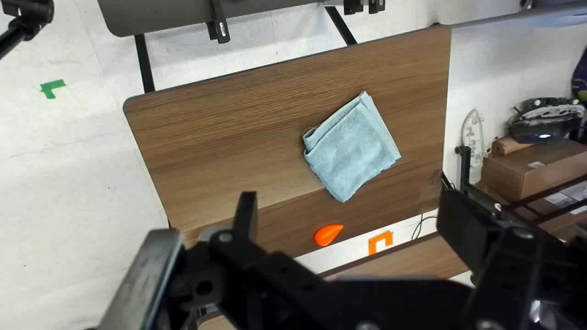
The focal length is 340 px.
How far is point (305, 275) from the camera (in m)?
0.09
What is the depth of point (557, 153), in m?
1.50
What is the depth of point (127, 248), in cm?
146.0
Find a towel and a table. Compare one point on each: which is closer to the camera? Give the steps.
Towel: at (352, 151), depth ≈ 70.4 cm
Table: at (220, 151), depth ≈ 63.9 cm
Comparison: 63.9 < 70.4
Answer: table
